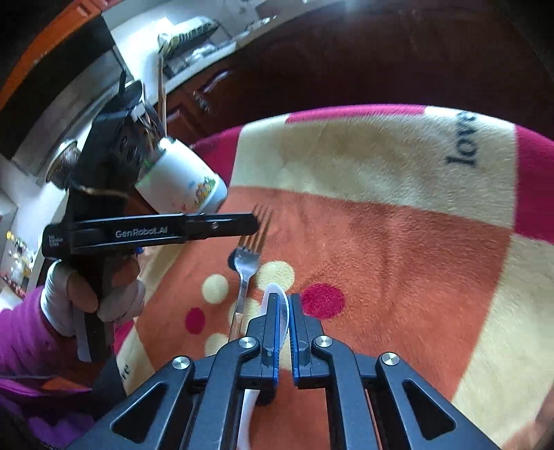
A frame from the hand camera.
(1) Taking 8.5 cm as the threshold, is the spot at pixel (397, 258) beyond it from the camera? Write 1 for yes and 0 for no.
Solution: 1
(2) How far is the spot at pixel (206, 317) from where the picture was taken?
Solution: about 19.5 cm
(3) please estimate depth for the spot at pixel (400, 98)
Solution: about 57.1 cm
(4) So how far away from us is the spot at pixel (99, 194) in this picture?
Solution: about 10.5 cm
